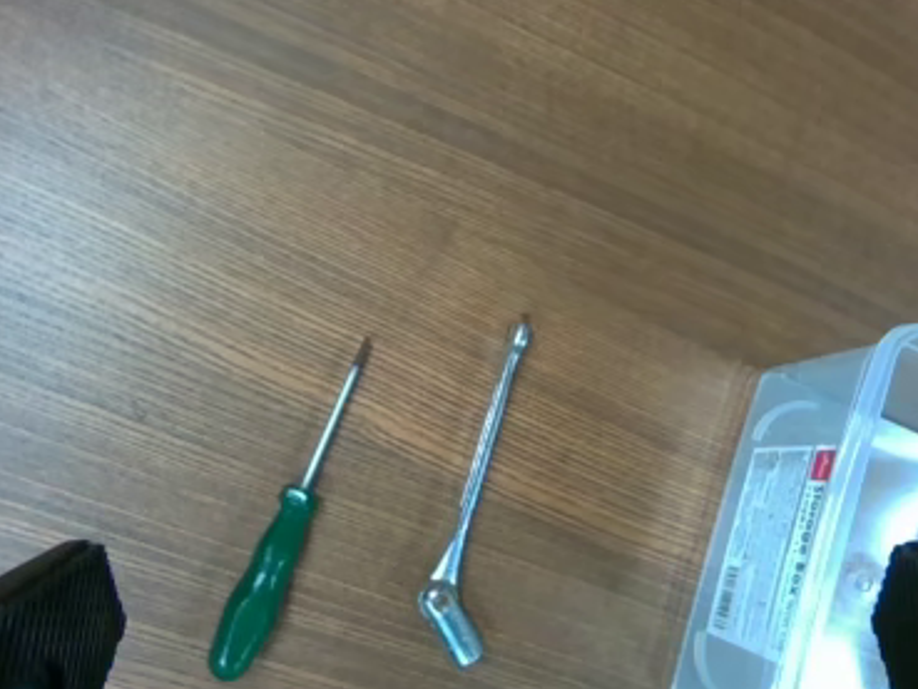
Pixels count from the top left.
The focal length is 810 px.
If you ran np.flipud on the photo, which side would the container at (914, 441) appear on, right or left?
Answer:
Right
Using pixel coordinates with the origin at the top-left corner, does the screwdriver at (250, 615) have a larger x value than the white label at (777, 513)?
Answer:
No
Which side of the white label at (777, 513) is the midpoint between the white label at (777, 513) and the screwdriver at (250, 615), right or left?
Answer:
Left
